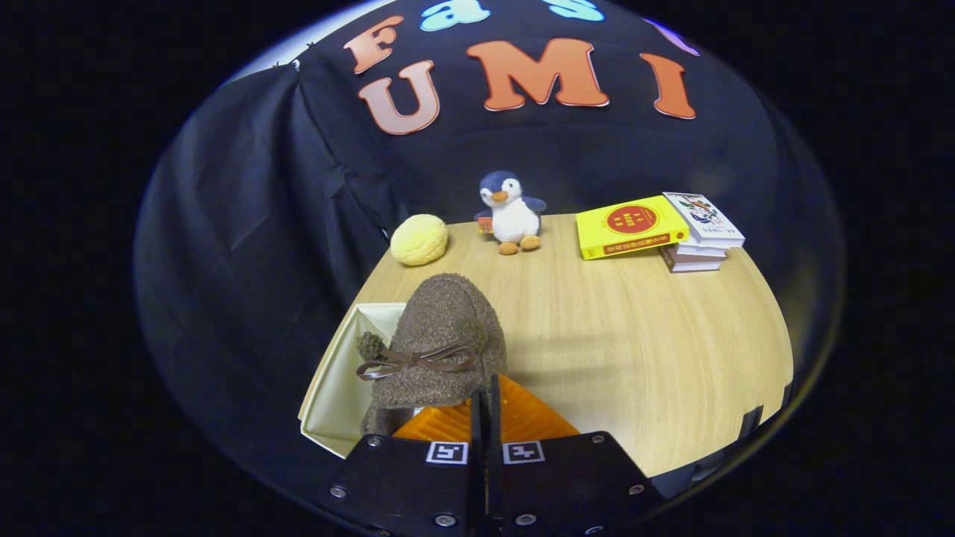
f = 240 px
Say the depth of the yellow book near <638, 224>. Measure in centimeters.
47.4
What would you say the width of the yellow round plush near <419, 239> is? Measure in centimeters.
14.9
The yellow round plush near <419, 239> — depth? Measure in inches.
23.5
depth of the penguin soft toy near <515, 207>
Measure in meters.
0.560
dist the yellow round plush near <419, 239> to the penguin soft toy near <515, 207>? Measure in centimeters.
25.5
